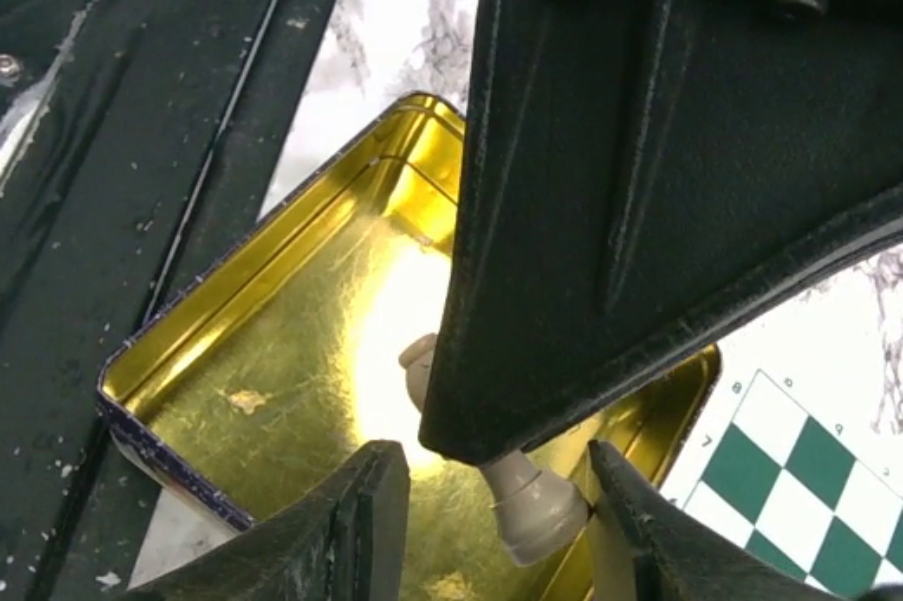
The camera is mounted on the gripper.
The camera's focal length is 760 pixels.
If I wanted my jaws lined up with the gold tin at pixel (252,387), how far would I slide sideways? 0.094 metres to the left
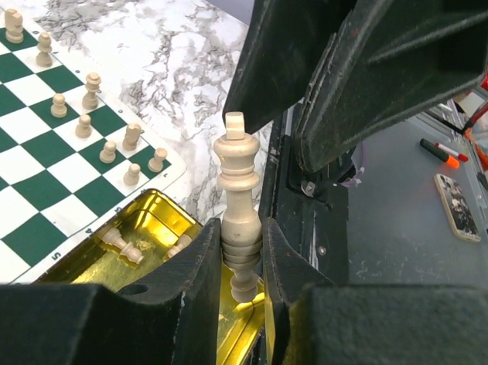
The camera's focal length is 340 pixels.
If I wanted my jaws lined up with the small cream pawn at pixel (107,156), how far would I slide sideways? 0.160 metres to the left
